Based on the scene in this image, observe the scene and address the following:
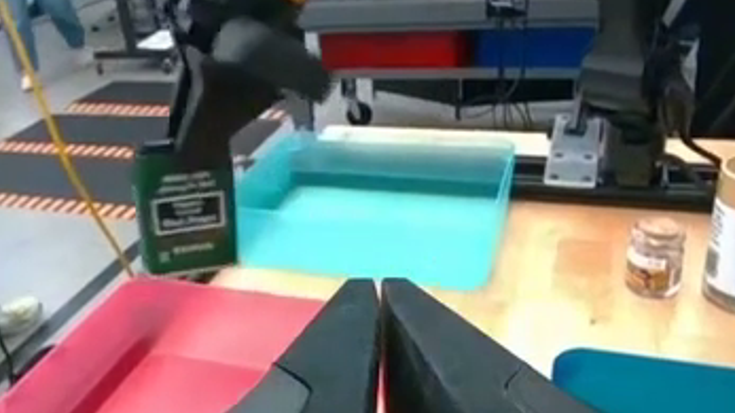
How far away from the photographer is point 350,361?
3.01 inches

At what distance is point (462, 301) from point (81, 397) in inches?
12.16

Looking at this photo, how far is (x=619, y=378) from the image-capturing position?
0.418 metres

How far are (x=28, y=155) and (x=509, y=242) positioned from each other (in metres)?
3.260

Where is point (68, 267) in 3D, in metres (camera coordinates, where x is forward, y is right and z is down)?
(2.362, -1.064, 0.219)

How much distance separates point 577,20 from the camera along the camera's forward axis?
220.7cm

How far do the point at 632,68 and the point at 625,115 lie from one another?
0.190 feet

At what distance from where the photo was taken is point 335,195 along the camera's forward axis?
77.1 centimetres

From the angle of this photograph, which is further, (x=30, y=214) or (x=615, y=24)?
(x=30, y=214)

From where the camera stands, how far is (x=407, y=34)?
2493 millimetres

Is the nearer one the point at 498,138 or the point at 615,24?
the point at 615,24

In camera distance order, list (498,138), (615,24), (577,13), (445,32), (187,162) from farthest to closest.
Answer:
(445,32) → (577,13) → (498,138) → (615,24) → (187,162)

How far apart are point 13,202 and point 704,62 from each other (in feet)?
8.922

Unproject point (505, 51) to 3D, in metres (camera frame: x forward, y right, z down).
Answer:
(2.430, 0.473, -0.539)

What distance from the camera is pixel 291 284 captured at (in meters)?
0.625

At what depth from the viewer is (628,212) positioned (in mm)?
695

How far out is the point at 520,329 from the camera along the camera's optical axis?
0.549 metres

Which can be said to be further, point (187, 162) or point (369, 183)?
point (369, 183)

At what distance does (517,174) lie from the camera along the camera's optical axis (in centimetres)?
75.5

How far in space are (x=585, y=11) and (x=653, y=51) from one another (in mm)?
1677

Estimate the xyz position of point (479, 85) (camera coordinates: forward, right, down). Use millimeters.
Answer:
(2804, 444, -486)

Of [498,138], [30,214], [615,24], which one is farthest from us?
[30,214]

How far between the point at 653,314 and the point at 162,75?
13.935 ft
